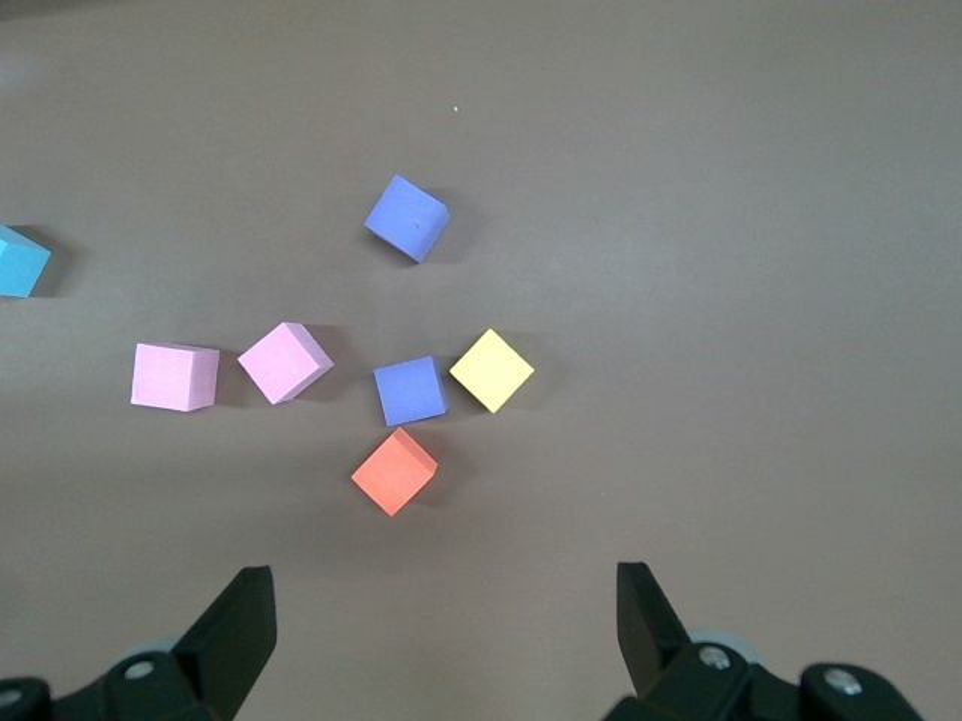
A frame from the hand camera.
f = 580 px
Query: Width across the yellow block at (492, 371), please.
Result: roughly 6.1 cm
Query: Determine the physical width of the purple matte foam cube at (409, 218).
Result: roughly 6.9 cm
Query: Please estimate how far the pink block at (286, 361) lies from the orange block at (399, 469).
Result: roughly 15.8 cm
